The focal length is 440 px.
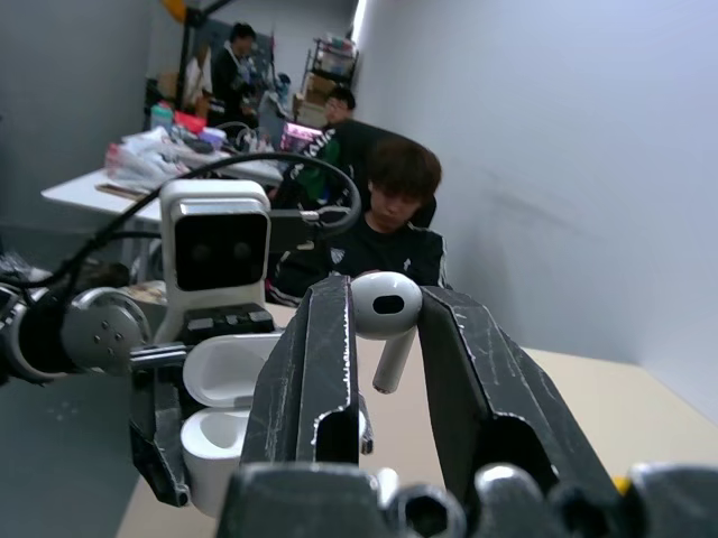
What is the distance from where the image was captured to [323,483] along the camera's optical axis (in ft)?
0.145

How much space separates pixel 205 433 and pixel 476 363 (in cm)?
9.3

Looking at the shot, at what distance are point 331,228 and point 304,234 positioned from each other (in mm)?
14

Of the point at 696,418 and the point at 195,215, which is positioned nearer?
the point at 195,215

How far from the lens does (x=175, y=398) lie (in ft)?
0.506

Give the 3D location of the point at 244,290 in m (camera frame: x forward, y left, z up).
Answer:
(0.206, 0.051, -0.011)

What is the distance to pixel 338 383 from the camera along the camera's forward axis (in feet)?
0.204

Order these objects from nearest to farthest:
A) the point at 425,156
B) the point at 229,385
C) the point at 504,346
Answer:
the point at 504,346
the point at 229,385
the point at 425,156

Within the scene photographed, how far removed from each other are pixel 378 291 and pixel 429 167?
100.3 cm

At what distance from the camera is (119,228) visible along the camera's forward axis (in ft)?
0.881

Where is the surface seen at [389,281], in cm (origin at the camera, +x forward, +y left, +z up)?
(9.8, -0.8, -0.3)

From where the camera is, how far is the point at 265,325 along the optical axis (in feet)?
0.629

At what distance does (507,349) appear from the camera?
70 millimetres

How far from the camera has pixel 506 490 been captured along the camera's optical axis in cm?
4.9

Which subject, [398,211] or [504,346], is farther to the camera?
[398,211]

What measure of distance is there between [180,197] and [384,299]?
0.121 meters

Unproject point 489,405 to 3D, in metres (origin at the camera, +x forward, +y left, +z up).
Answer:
(0.061, -0.019, -0.019)

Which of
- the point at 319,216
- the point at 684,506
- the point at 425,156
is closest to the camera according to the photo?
the point at 684,506

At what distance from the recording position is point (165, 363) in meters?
0.168

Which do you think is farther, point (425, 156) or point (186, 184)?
point (425, 156)

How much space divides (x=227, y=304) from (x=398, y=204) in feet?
2.995

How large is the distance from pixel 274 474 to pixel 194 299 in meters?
0.166

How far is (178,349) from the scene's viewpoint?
176 mm
